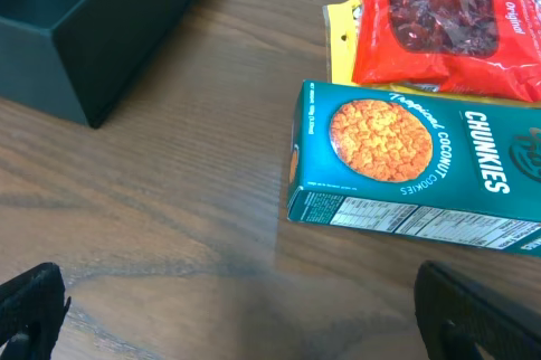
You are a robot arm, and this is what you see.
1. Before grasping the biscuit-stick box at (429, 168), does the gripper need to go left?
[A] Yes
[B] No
B
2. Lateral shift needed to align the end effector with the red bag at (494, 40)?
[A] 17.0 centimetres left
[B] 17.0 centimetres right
B
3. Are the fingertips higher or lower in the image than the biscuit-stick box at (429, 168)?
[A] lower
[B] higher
A
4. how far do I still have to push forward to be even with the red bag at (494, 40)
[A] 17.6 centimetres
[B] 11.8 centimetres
A
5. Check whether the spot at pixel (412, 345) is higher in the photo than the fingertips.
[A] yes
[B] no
B
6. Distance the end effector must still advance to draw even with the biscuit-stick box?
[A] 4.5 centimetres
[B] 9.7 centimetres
B
